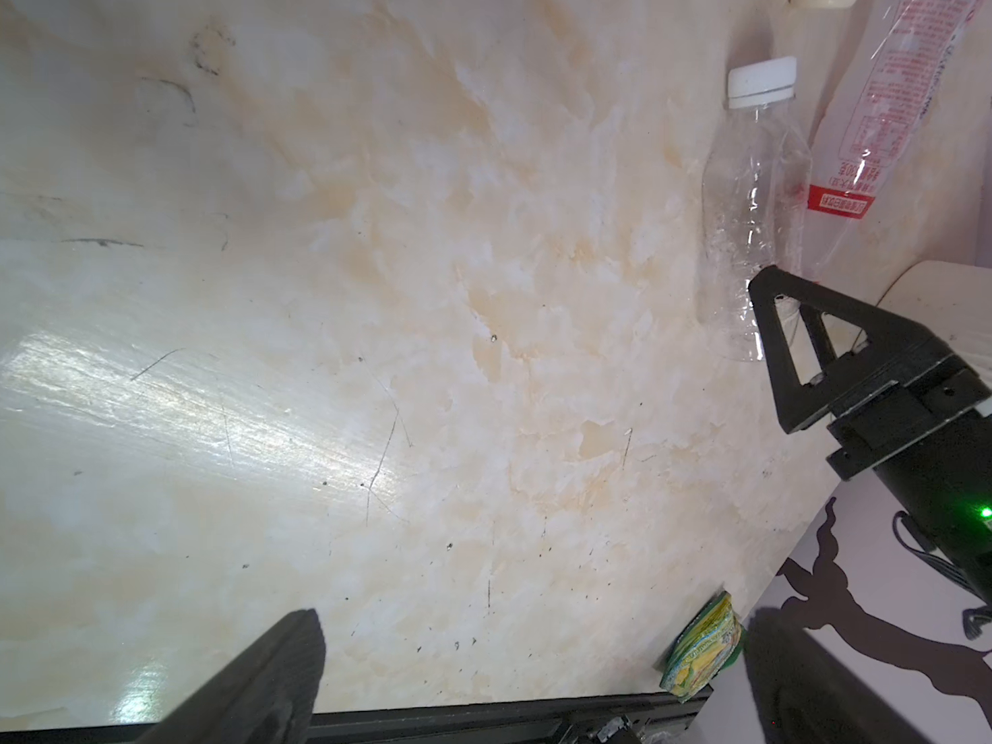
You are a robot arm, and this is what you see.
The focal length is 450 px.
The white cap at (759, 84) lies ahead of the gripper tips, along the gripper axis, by 21.1cm.
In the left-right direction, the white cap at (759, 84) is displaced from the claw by 12.2cm right.
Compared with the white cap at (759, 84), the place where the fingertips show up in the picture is lower.
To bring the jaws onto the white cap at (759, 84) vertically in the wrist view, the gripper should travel 11.1cm up.
